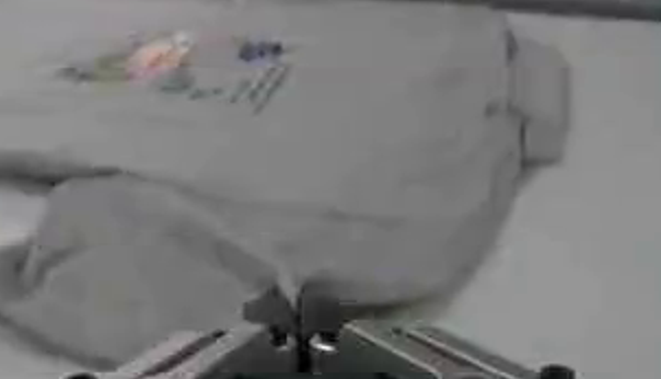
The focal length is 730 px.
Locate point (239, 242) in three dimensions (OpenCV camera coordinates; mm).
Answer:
(-36, 20, 283)

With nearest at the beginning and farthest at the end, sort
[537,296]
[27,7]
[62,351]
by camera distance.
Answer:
[62,351]
[537,296]
[27,7]

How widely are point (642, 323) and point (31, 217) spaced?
0.25 metres

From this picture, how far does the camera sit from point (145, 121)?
41.4cm

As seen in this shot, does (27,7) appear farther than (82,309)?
Yes

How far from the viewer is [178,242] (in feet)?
0.94

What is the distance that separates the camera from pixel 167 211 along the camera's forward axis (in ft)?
0.99

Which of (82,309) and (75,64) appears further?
(75,64)

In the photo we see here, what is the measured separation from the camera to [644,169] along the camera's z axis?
385 millimetres

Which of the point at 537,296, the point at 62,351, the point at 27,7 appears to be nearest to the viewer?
the point at 62,351

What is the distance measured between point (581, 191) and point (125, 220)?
216 millimetres

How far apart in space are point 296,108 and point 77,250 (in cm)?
19.5

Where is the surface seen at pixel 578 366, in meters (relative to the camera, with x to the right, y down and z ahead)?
(0.081, 0.058, 0.247)

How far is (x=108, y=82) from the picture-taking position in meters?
0.47

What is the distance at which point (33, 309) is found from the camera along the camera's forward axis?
248 millimetres

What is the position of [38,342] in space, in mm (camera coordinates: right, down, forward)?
(-100, 52, 241)

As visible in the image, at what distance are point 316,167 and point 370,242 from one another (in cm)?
7.6

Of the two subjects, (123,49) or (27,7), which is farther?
(27,7)

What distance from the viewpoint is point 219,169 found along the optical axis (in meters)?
0.36

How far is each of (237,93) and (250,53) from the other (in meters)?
0.08

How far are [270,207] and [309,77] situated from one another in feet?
0.61

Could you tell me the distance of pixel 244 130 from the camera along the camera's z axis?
1.346 ft

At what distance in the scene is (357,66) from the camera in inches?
20.27
